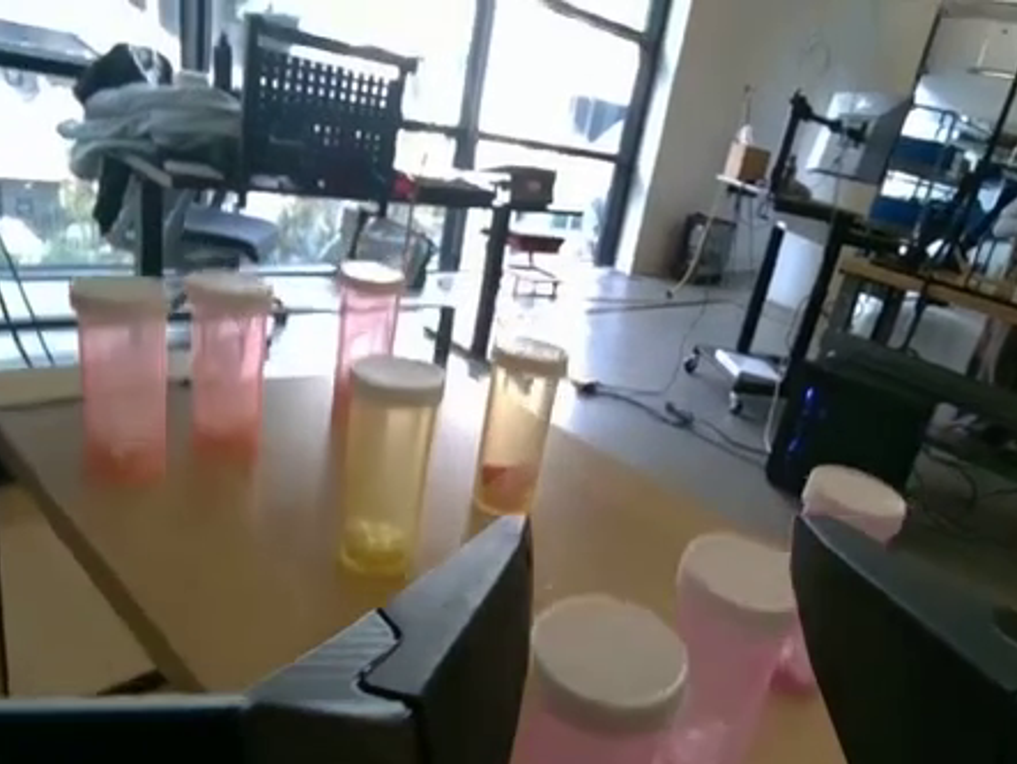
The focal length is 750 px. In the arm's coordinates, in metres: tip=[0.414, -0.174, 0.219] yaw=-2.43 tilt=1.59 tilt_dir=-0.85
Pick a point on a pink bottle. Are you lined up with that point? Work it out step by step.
Pink bottle: pixel (120, 307)
Going straight down, the gripper lands at: (642, 669)
Gap right in the picture ~ -0.152 m
Gap up in the picture ~ 0.116 m
Picture right, in the arm's axes = (cos(yaw), sin(yaw)) = (cos(-2.43), sin(-2.43)) = (-0.757, -0.653)
Picture up, in the arm's axes = (-sin(yaw), cos(yaw)) = (0.653, -0.757)
Move = gap right * picture right + gap up * picture up = -0.152 * (-0.757, -0.653) + 0.116 * (0.653, -0.757) = (0.191, 0.011) m
Goal = tip + move = (0.414, -0.174) + (0.191, 0.011) = (0.605, -0.163) m
Length of the move = sqrt(0.191**2 + 0.011**2) = 0.191 m
Lined up (within 0.02 m)? 0.191 >= 0.02, so no
